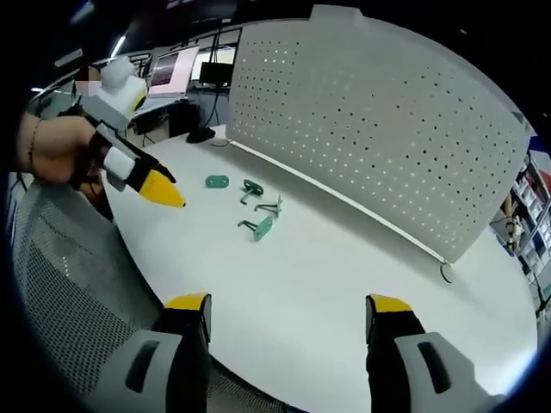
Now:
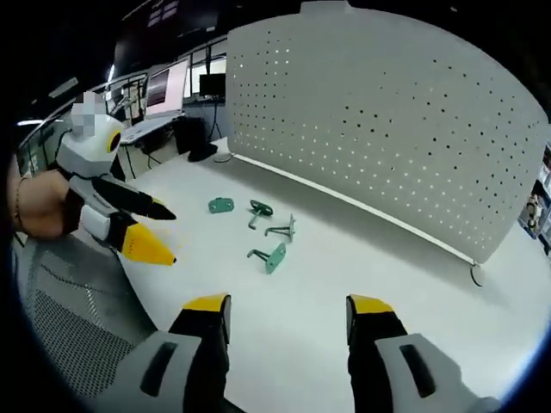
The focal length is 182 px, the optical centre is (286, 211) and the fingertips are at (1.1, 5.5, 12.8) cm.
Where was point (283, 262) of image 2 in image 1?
[269, 233]
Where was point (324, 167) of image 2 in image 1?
[312, 160]
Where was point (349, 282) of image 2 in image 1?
[330, 264]
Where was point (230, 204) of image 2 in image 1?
[225, 181]
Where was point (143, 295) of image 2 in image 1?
[137, 255]
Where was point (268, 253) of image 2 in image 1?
[256, 223]
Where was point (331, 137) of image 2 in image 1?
[322, 134]
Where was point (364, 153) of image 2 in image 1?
[350, 152]
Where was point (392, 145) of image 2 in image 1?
[374, 147]
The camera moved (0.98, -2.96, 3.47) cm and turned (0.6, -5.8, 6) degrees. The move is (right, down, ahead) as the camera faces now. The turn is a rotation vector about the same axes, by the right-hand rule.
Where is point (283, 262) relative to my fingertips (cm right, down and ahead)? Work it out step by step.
Match in image 1: (269, 233)
Lens distortion: small
With the camera's turn undone = (269, 233) rotated by (-0.6, 5.8, -6) degrees = (290, 236)
Parallax in y = 236 − 262 = -26 px
Pixels from centre = 236 − 211 = 25 px
Depth = (focal length × move down − pixels from centre × move ahead) / parallax = (182 × (-2.96) − 25 × 3.47) / (-26) = (-538.72 − 86.75) / (-26) = -625.47 / (-26) = 24.1 cm
Right of the camera ≈ -0.4 cm
Down from the camera ≈ 7.0 cm
From the fingertips = (right, down, depth) − fingertips = (-0.4, 7.0, 24.1) − (1.1, 5.5, 12.8) = (-1.5, 1.5, 11.3) cm
Between the fingers? no
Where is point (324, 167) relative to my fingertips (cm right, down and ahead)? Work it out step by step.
Match in image 1: (312, 160)
Lens distortion: small
With the camera's turn undone = (312, 160) rotated by (-0.6, 5.8, -6) degrees = (325, 158)
Parallax in y = 158 − 167 = -9 px, too small to triangulate
Estimated depth ≈ 34.5 cm
Right of the camera ≈ 7.4 cm
Down from the camera ≈ -8.6 cm
From the fingertips = (right, down, depth) − fingertips = (7.4, -8.6, 34.5) − (1.1, 5.5, 12.8) = (6.3, -14.1, 21.7) cm
Between the fingers? no
